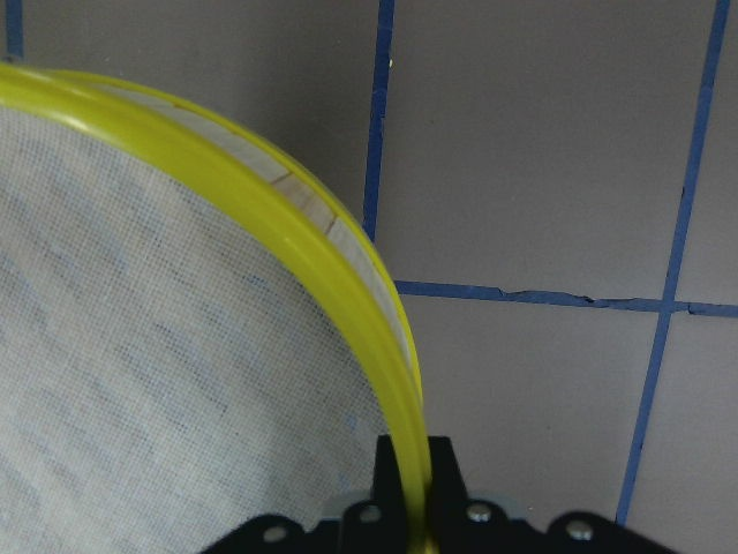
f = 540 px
<question>Tell me if the spot at pixel [701, 22] is beyond 28 cm from the camera. Reply YES or NO.</question>
<answer>YES</answer>
<question>Report the depth value at the spot at pixel [540, 200]. (in centimetres) Just the number.</question>
<answer>38.5</answer>
<question>Work out how far the spot at pixel [532, 336] is from the camera's viewpoint. (in centimetres) Just the number.</question>
<answer>40.8</answer>
<question>How far back from the lens is the spot at pixel [496, 263]? (in centimetres) Just the number.</question>
<answer>39.3</answer>
<question>What's the camera's distance to the spot at pixel [610, 443]? (in centimetres) Just the number.</question>
<answer>43.2</answer>
<question>I'd like to know the distance between the spot at pixel [540, 200] and the spot at pixel [532, 336]. (in centimetres) Just the number.</question>
<answer>10.3</answer>
